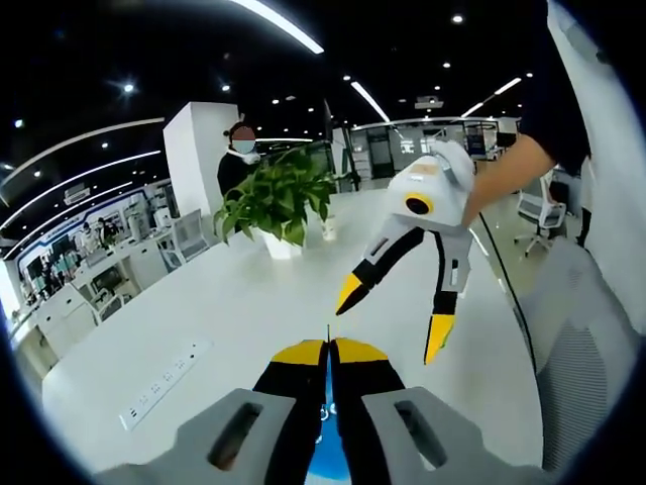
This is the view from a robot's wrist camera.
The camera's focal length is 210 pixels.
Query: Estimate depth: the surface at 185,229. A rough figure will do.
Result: 2.1 m.
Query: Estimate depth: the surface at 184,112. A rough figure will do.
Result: 2.3 m.
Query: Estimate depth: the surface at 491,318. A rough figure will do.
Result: 0.3 m.
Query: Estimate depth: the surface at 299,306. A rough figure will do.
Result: 0.5 m.
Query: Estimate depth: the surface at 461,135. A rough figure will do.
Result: 4.5 m.
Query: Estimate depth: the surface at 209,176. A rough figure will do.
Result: 2.7 m.
